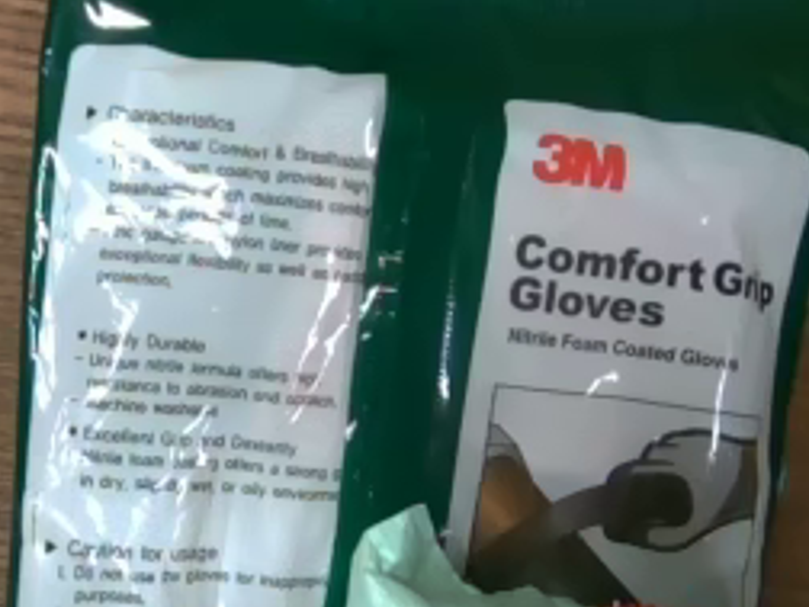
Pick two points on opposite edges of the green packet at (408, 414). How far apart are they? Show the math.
True size ≈ 13.0 cm
Edge pixels: (25, 379), (779, 448)
Apparent size = √((779 − 25)² + (448 − 379)²) = 757 px
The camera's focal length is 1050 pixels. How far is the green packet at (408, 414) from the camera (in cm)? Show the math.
Distance = focal length × true size / apparent size = 1050 × 13.0 / 757 = 18.0 cm
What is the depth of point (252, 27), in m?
0.17
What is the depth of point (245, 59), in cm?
16.6
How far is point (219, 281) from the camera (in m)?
0.17
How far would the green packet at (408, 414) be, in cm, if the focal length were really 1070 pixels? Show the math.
Distance = focal length × true size / apparent size = 1070 × 13.0 / 757 = 18.4 cm
